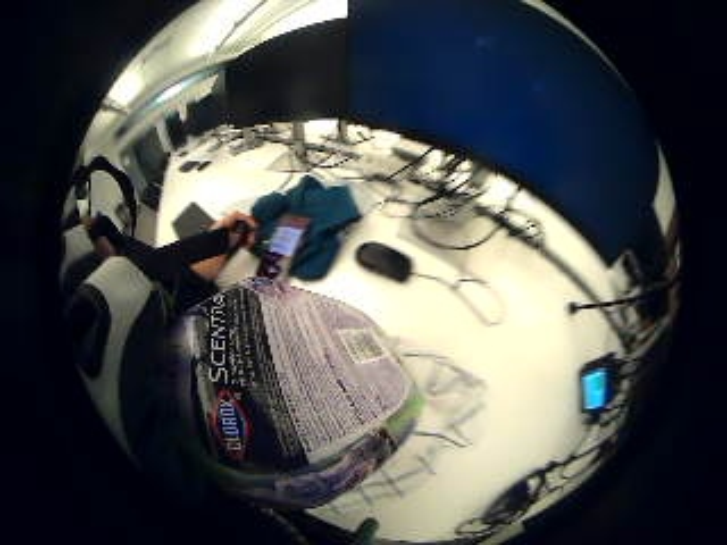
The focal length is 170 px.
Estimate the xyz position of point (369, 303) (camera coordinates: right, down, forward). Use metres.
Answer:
(0.000, 0.075, 0.310)

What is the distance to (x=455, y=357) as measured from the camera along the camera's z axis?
245 millimetres

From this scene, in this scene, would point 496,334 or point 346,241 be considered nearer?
point 496,334

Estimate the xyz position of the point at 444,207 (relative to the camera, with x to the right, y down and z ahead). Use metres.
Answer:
(0.191, -0.140, 0.403)

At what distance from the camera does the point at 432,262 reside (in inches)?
13.44

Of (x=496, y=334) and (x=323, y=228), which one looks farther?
(x=323, y=228)

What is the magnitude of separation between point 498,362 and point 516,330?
3.00 inches

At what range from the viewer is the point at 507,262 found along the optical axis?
32.8cm

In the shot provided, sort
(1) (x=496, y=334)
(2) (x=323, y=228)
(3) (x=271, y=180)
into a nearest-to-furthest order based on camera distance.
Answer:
(1) (x=496, y=334) → (2) (x=323, y=228) → (3) (x=271, y=180)

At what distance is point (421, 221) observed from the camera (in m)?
0.388

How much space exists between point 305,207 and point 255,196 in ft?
0.734

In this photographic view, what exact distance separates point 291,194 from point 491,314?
53.0 cm

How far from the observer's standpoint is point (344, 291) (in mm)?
325

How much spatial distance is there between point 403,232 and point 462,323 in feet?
0.735

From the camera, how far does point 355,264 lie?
35.1 centimetres

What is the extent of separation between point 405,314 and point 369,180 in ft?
1.262

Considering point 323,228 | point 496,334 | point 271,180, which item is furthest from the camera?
point 271,180

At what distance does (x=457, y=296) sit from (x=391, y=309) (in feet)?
0.428

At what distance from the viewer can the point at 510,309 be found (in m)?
0.275

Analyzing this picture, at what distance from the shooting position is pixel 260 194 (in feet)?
1.499

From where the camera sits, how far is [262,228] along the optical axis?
1.203 ft

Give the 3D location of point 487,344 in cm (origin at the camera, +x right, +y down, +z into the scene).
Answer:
(21.3, 14.7, 25.0)
